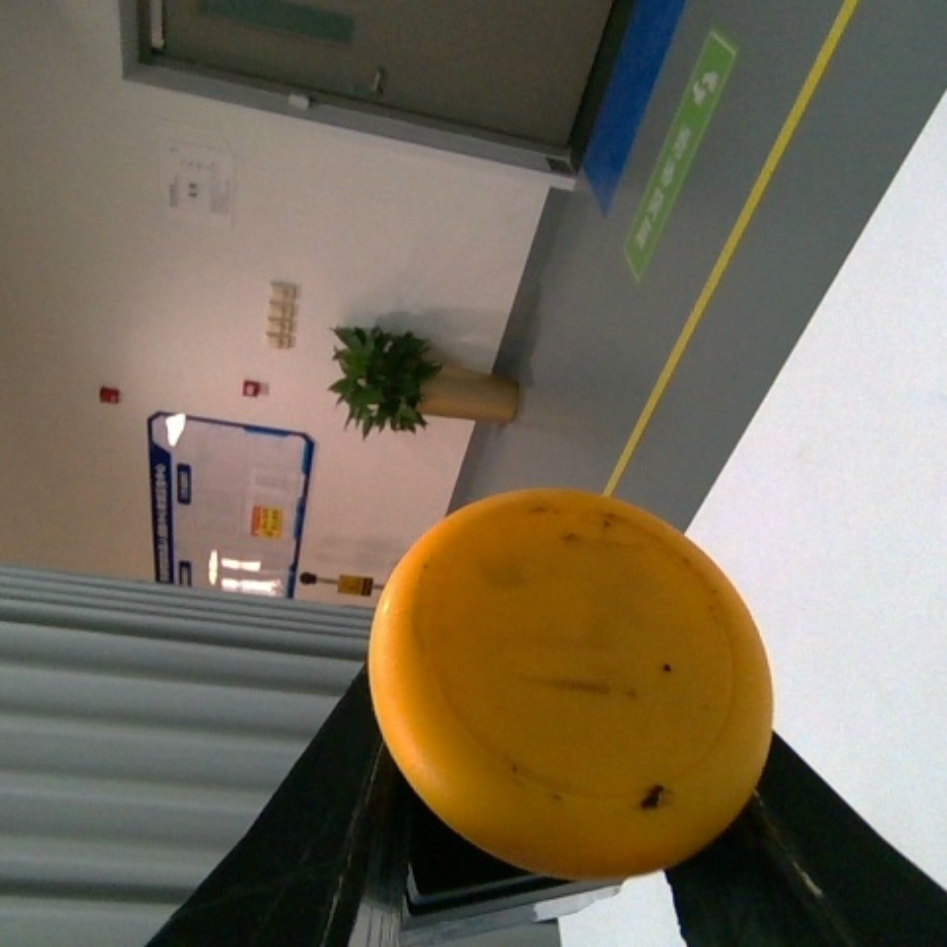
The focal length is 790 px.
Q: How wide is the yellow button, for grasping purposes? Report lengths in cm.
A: Approx. 3.6 cm.
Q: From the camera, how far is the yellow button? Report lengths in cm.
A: Approx. 6.8 cm.
